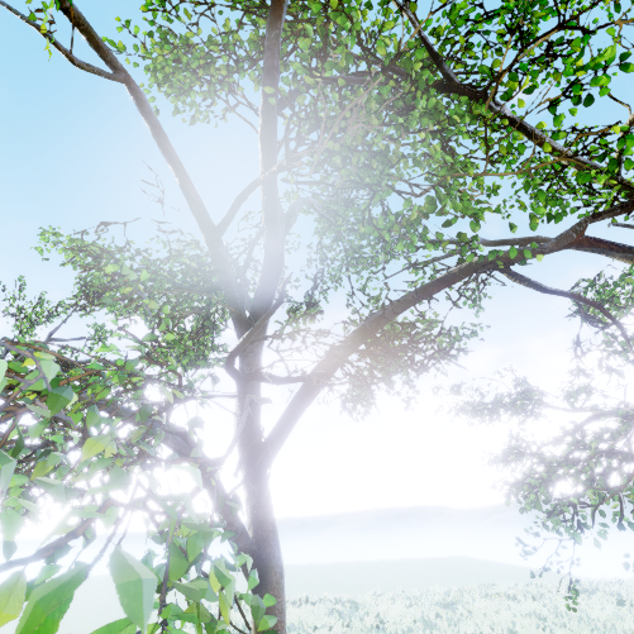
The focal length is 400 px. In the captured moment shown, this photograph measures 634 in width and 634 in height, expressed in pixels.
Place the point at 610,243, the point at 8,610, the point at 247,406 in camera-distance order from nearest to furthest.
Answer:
1. the point at 8,610
2. the point at 247,406
3. the point at 610,243

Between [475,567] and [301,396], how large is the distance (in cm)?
6066

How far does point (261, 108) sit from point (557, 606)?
112ft

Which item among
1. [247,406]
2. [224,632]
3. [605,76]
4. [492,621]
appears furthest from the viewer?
[492,621]

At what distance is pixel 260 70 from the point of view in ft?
24.5

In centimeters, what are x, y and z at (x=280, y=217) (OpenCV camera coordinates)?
(-75, -196, 784)

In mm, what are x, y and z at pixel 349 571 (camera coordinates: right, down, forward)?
(4233, 34614, 56228)

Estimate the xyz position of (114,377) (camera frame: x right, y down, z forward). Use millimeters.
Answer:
(-2008, 593, 3894)

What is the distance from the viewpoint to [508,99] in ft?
15.5

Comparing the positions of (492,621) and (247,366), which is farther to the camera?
(492,621)

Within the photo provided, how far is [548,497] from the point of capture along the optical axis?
6229 millimetres

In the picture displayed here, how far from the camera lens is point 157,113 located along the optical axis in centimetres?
732

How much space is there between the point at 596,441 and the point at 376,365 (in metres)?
4.24

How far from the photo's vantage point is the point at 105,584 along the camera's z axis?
54344mm

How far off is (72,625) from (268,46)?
1579 inches

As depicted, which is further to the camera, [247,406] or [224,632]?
[247,406]

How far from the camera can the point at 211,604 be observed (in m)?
33.9

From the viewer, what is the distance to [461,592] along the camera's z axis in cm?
3212

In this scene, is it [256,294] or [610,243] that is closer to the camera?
[610,243]

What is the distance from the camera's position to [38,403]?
4.52ft

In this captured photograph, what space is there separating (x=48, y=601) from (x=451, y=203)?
17.5 ft

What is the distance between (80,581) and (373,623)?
30.0 metres

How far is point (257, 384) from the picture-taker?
706 cm
